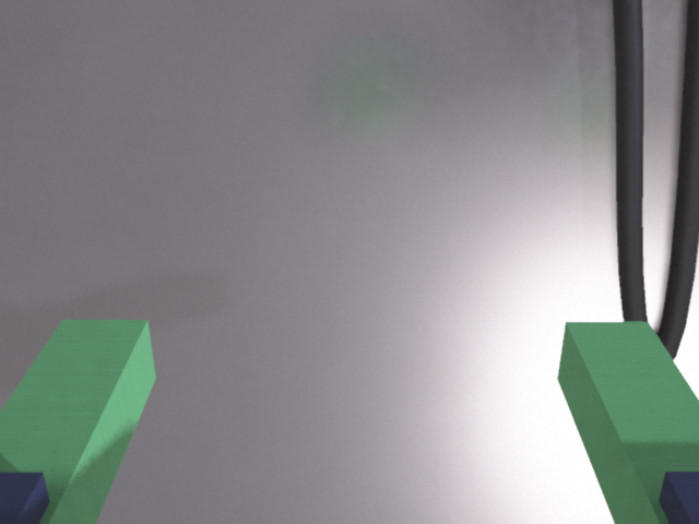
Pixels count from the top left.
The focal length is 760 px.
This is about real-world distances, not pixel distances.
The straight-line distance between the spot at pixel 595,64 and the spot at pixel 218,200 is 9.4 centimeters.
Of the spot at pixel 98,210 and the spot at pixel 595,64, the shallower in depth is the spot at pixel 595,64.
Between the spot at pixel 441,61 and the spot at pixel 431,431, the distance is 9.9 centimeters.
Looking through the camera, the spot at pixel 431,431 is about 20.6 centimeters away.
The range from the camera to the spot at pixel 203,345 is 21.1 centimeters.
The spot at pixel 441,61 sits 16.3 centimeters from the camera.
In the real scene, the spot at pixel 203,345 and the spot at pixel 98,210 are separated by 4.6 centimeters, point to point.
